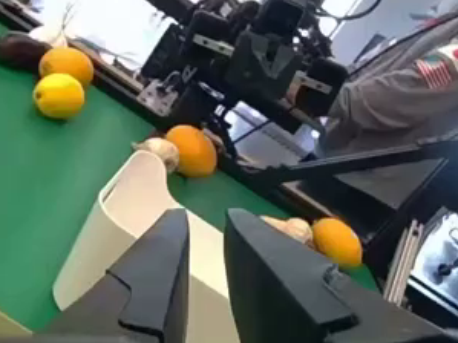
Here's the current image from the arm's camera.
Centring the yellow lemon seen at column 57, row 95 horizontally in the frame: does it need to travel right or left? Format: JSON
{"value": "right"}
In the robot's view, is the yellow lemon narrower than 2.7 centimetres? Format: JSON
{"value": false}
